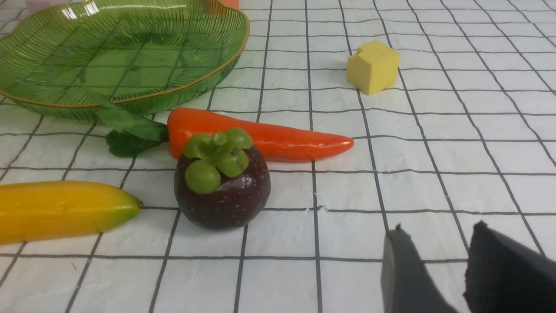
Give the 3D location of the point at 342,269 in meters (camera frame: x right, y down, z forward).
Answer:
(0.037, 0.069, 0.258)

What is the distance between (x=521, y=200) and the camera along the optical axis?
0.988 ft

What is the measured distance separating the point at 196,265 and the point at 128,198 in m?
0.070

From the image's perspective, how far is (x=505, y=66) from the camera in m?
0.441

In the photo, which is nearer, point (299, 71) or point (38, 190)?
point (38, 190)

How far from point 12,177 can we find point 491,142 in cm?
40.5

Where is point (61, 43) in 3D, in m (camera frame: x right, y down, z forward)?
(-0.260, -0.139, 0.457)

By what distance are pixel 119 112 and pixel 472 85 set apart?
34.6cm

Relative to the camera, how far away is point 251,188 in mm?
253

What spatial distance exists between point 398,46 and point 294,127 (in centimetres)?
20.0

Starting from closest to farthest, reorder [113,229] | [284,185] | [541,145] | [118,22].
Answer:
[113,229] → [284,185] → [541,145] → [118,22]

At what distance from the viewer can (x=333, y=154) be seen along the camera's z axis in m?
0.328

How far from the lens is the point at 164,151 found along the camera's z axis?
339 mm

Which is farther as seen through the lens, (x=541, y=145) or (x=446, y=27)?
(x=446, y=27)

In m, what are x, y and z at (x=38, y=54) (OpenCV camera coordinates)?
(-0.271, -0.120, 0.432)

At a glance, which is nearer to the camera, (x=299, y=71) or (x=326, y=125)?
(x=326, y=125)

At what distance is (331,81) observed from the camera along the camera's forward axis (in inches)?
16.68

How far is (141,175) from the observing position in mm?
319

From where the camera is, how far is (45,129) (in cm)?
36.2

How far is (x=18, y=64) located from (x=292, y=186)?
0.322m

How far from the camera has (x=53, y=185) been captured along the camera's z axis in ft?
0.888

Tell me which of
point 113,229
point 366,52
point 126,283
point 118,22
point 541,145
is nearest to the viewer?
point 126,283

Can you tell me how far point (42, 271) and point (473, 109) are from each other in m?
0.384
